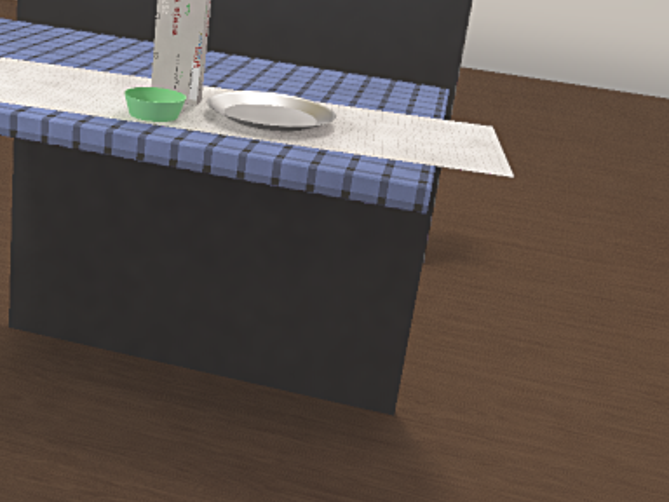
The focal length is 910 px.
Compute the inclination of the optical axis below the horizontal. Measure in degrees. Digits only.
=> 23
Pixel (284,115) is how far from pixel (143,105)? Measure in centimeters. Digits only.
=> 19.1
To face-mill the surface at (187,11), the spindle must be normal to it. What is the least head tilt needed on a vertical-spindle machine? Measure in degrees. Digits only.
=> 90
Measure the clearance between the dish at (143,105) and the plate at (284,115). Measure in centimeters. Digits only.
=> 3.2
